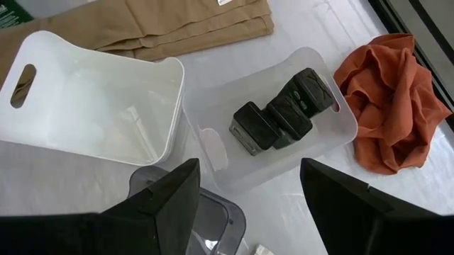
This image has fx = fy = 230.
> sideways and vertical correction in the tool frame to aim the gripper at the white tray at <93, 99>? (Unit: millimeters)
217 mm left, 24 mm down.
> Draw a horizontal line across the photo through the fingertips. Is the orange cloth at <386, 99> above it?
Yes.
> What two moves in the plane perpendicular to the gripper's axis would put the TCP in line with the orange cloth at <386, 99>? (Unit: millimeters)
227 mm right, 25 mm down.
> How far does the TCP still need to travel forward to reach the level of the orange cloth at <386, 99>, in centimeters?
Around 24.8 cm.
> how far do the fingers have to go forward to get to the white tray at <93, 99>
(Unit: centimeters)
Around 24.2 cm.
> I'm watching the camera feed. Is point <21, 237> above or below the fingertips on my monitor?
Below.
